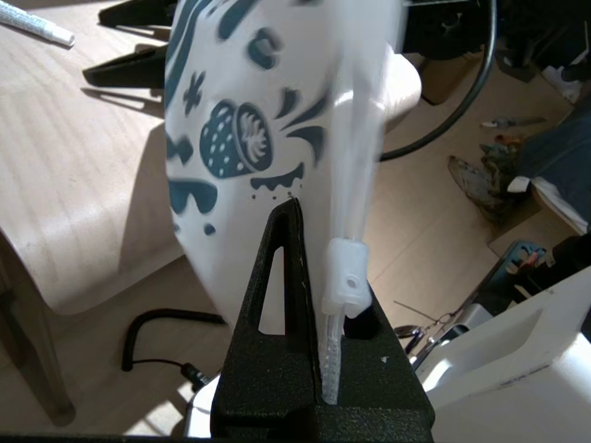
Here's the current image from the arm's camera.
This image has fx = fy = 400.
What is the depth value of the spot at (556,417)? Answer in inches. Roughly 10.4 in.
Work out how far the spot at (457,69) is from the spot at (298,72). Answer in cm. Straight line: 209.0 cm.
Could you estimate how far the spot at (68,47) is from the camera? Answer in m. 0.284 m.
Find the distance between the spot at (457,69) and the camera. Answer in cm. Somewhere near 195.0 cm.
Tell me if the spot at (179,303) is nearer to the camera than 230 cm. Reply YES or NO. YES.
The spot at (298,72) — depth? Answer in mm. Around 122 mm.
